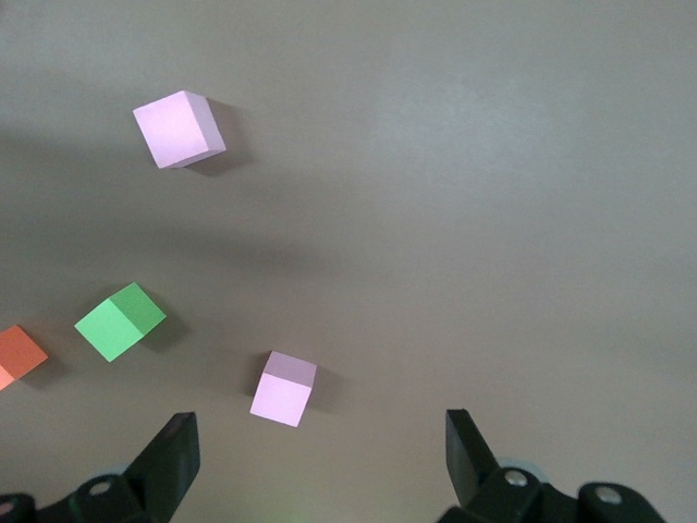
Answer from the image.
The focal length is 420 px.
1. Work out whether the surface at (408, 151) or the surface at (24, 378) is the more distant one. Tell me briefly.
That would be the surface at (24, 378).
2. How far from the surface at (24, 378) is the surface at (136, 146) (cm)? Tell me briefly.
Best guess: 37.4 cm.
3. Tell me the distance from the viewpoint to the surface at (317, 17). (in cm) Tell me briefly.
Its depth is about 44.8 cm.
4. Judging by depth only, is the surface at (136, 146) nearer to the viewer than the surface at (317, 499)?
Yes
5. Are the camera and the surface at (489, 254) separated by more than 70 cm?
No
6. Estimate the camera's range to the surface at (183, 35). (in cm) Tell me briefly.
I'd say 45.8 cm.
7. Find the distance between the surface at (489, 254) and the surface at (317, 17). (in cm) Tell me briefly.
About 33.1 cm.
